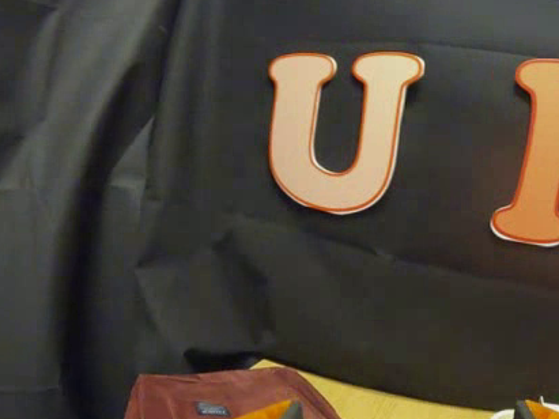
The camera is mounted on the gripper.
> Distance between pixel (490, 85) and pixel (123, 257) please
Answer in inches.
29.7 in
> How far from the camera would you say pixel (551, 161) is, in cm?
53.9 cm
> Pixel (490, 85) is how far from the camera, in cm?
58.9 cm
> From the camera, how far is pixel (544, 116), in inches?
21.3 in
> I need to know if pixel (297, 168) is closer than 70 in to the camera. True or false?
true
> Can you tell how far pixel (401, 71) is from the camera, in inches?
26.2 in
